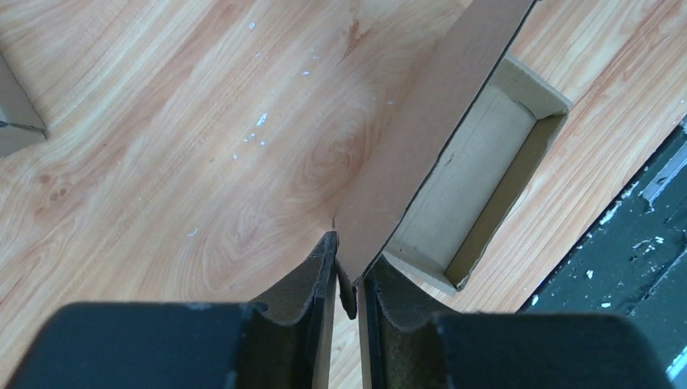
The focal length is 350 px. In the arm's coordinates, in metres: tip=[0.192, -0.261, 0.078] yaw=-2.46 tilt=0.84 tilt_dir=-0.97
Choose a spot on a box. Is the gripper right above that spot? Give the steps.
Box: pixel (22, 127)
Going straight down, the gripper lands at: (336, 220)
Offset right in the picture ≈ -0.160 m
Offset up in the picture ≈ 0.049 m
Picture right, in the arm's axes = (cos(yaw), sin(yaw)) = (cos(-2.46), sin(-2.46)) = (-0.777, -0.630)
Picture up, in the arm's axes = (-sin(yaw), cos(yaw)) = (0.630, -0.777)
Move = offset right × picture right + offset up × picture up = -0.160 × (-0.777, -0.630) + 0.049 × (0.630, -0.777) = (0.155, 0.063) m
Target = tip + move = (0.192, -0.261) + (0.155, 0.063) = (0.347, -0.198) m
Distance to move = √(0.155² + 0.063²) = 0.167 m
Lined up (within 0.02 m)? 0.167 ≥ 0.02, so no
